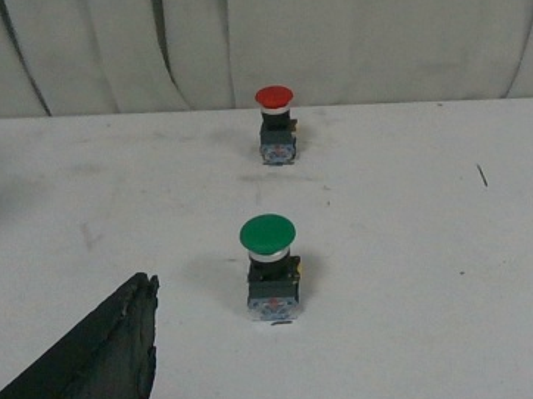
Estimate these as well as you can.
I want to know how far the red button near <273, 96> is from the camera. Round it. 0.59 m
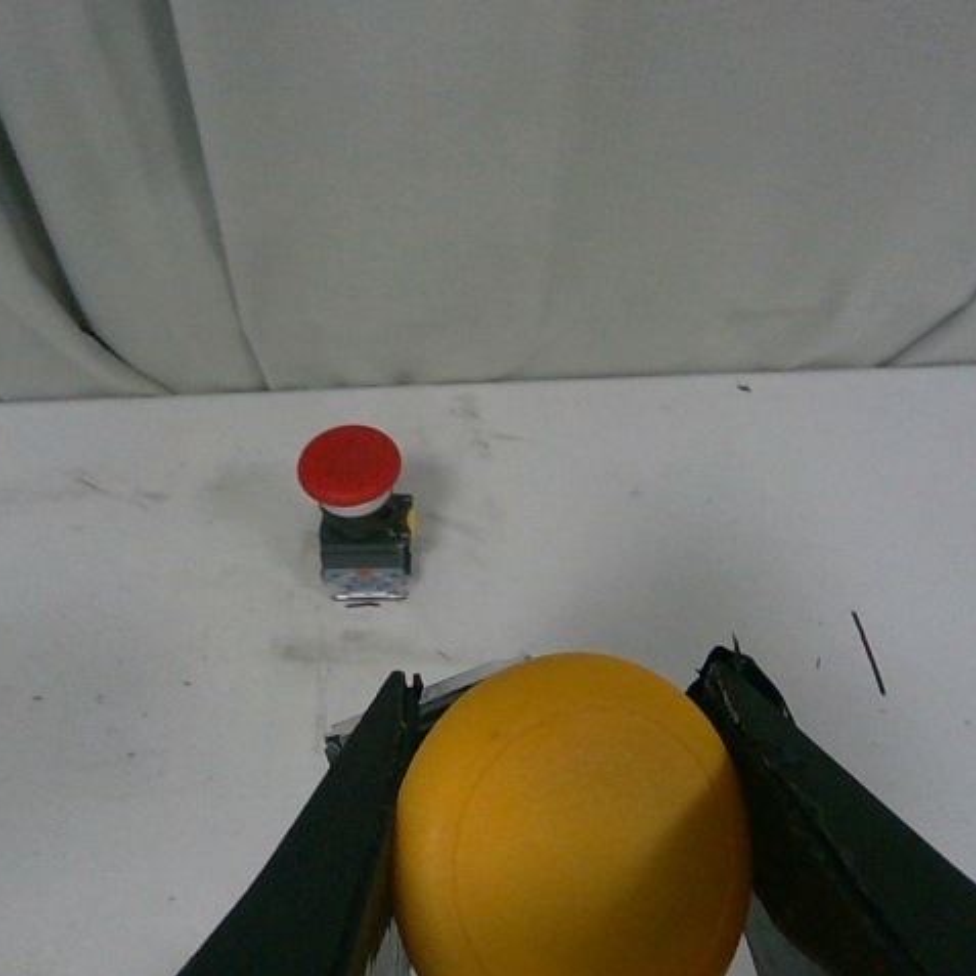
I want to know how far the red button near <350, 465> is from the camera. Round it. 0.30 m
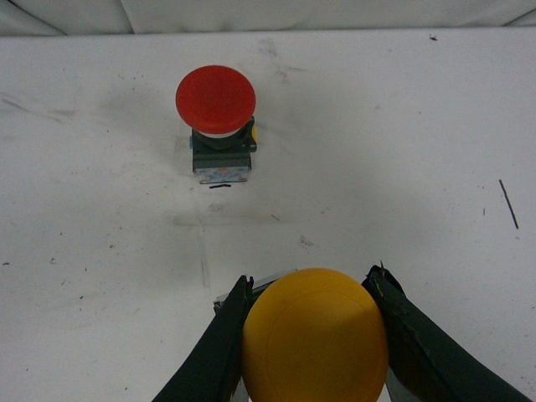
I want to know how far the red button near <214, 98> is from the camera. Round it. 0.16 m
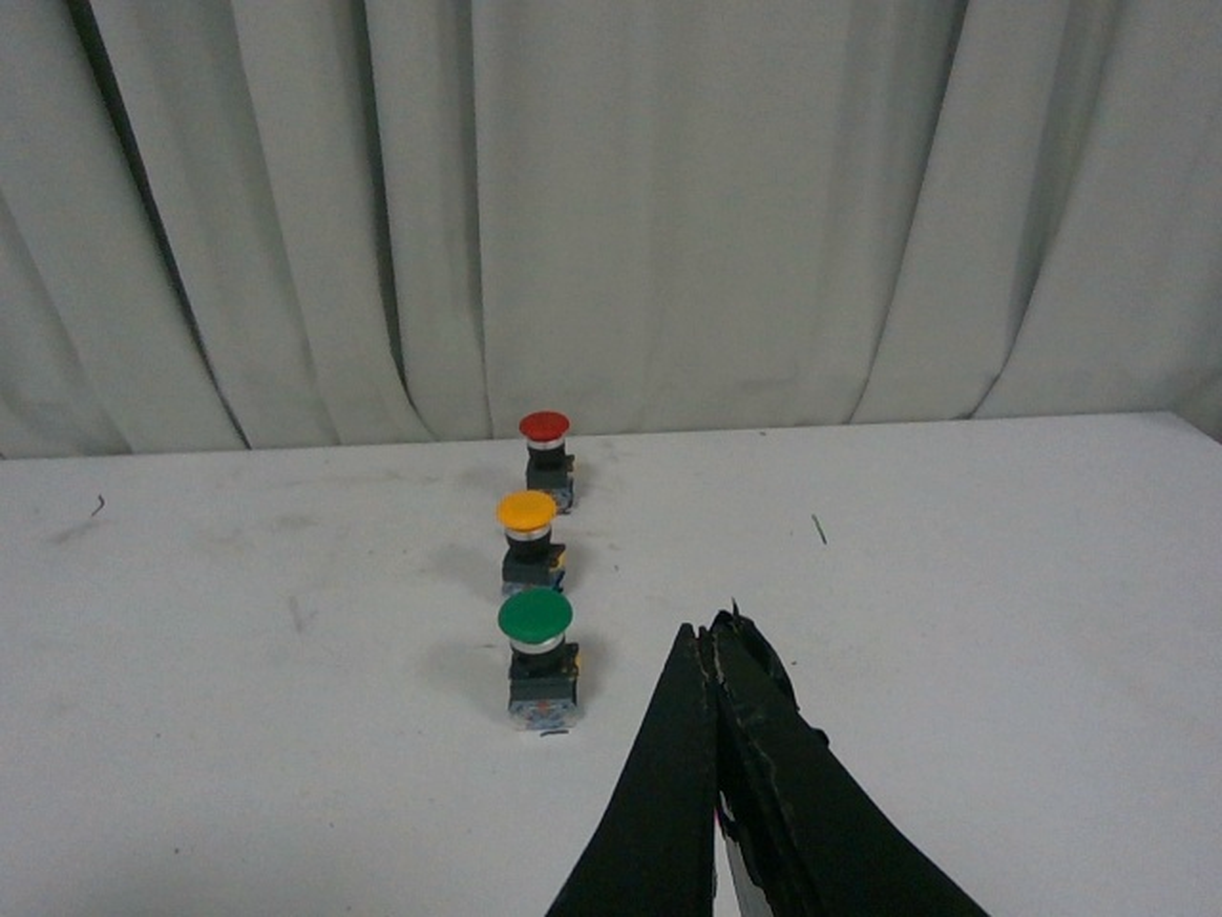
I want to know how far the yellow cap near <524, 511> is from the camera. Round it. 0.47 m
